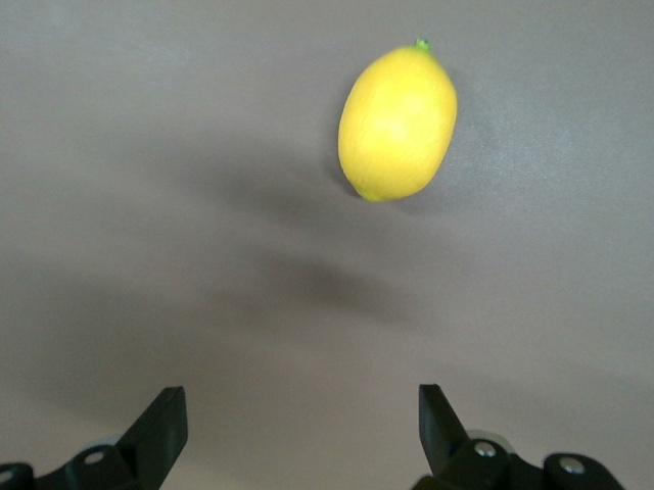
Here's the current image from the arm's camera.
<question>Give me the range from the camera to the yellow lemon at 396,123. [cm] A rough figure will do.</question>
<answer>19cm</answer>
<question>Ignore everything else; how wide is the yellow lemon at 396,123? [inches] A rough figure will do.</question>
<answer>3in</answer>
